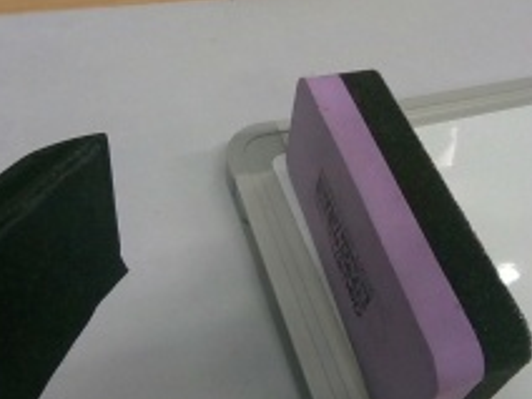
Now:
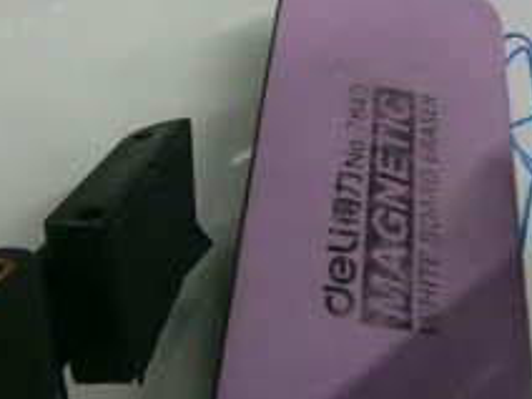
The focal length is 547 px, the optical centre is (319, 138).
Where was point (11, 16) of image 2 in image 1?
[520, 168]
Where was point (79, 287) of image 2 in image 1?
on the gripper
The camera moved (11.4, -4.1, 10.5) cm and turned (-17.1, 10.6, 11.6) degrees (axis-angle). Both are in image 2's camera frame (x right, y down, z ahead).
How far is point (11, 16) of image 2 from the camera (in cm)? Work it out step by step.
Match in image 1: (520, 168)
Lens distortion: small
Corrected for the turn = (520, 168) rotated by (17.1, -10.6, -11.6) degrees = (402, -26)
Disparity in x = 402 − 11 = 391 px
Pixels from centre = 402 − 319 = 83 px
Depth = (focal length × move right − pixels from centre × move ahead) / disparity = (547 × 11.4 − 83 × 10.5) / 391 = (6235.8 − 871.5) / 391 = 5364.3 / 391 = 13.7 cm
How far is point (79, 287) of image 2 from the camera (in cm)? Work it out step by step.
Match in image 1: it moves with the camera, so can't triangulate
Depth ≈ 6.4 cm
